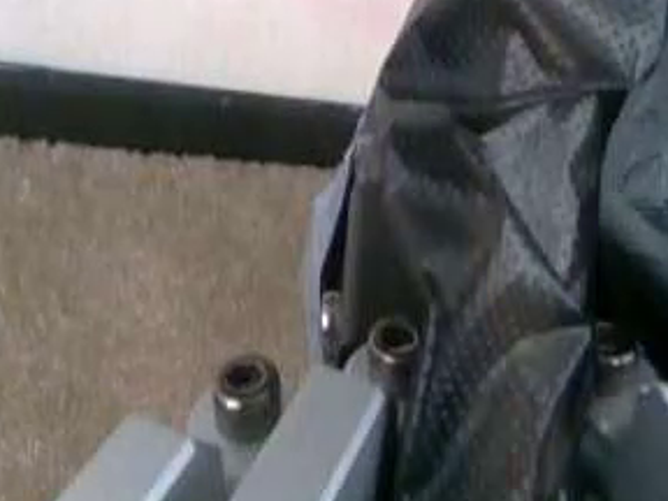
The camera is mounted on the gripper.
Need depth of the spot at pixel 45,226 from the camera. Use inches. It's about 19.1 in away.
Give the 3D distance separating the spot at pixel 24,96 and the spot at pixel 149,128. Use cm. roughly 7.8 cm
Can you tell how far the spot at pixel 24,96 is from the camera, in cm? Its depth is about 46.6 cm.
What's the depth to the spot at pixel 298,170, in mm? Its depth is about 563 mm.
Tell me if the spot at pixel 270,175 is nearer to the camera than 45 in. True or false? true
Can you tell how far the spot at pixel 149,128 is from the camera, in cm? I'd say 50.7 cm.
